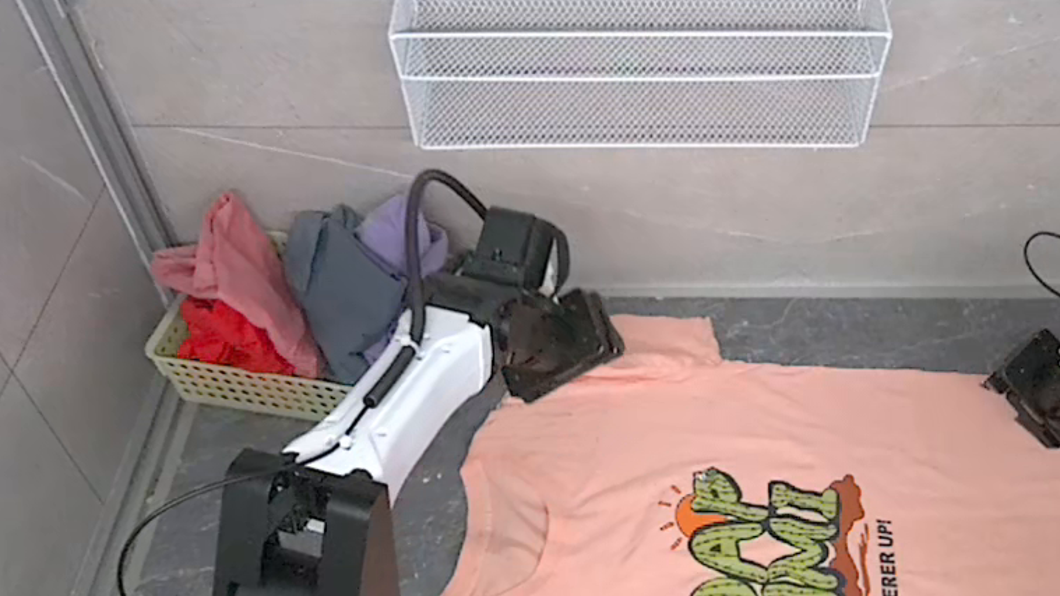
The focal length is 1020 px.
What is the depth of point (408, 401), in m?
0.643
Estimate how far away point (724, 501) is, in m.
1.046
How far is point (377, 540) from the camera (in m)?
0.577
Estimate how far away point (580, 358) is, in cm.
89.5
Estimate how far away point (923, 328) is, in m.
1.199
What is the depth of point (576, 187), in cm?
114.4
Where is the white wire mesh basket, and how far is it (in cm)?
(489, 69), 89.7 cm
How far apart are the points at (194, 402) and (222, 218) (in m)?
0.206
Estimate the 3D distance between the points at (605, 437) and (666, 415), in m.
0.075
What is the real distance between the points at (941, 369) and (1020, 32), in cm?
36.8
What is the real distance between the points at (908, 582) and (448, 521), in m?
0.458
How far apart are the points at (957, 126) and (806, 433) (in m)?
0.363
